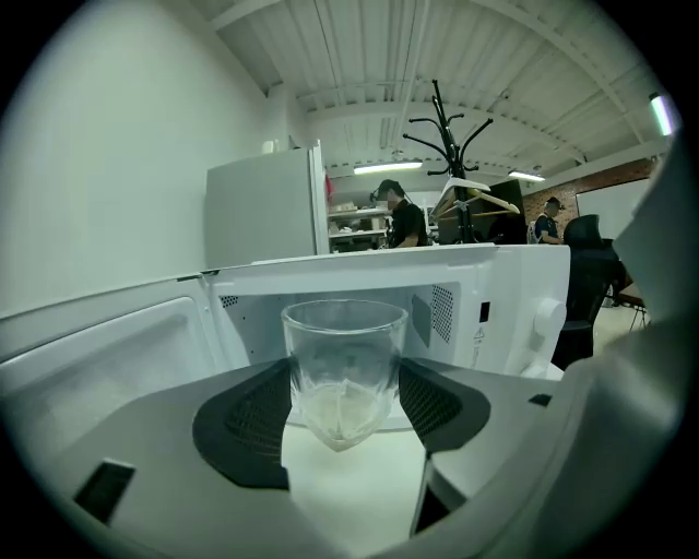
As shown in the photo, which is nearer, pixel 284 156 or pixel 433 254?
pixel 433 254

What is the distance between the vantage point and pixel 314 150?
0.566m

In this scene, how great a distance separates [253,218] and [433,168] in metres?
3.884

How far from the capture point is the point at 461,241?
584 millimetres

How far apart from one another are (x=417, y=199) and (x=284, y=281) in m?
3.963

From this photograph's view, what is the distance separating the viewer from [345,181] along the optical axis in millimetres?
3291

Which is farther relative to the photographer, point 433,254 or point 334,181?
point 334,181

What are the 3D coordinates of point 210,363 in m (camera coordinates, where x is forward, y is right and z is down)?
(0.160, -0.173, 0.107)

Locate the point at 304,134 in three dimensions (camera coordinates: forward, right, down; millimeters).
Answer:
(1545, -504, -1699)

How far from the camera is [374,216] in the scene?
3.405 m

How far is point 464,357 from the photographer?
0.495ft

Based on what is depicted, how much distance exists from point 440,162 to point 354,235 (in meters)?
2.562

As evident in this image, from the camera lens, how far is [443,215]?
68.5 centimetres

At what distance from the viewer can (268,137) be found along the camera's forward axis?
3.557 ft

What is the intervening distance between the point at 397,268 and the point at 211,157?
1.130 m

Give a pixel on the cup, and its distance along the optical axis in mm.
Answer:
(343, 351), 63 mm

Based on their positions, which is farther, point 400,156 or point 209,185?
point 400,156

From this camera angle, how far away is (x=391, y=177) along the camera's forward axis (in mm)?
3205
